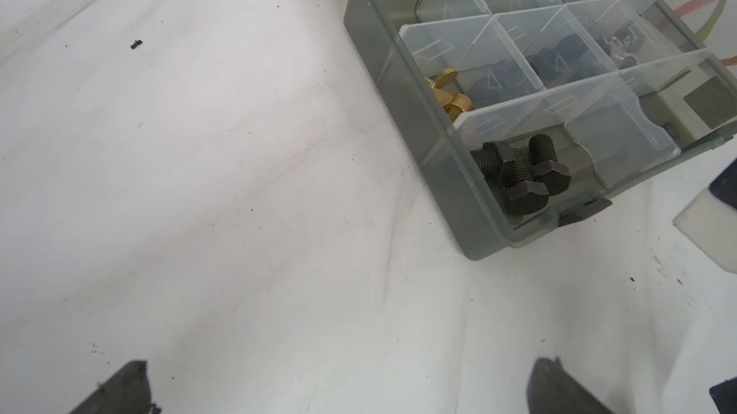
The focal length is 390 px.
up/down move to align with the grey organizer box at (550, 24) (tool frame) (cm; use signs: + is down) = -4
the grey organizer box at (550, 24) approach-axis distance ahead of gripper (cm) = 24
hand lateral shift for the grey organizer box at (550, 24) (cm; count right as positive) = +16
